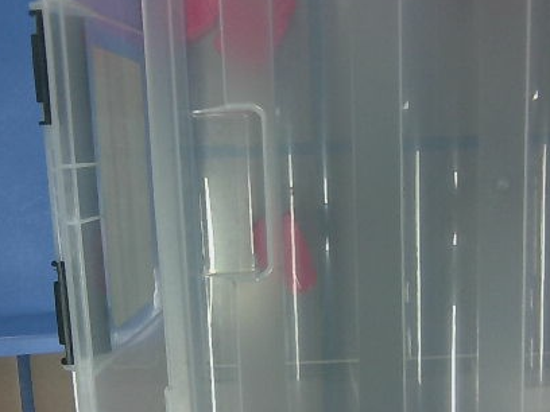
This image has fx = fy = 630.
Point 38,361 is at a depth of 0.49m.
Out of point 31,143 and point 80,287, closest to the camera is point 80,287.
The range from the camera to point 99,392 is 0.32m.
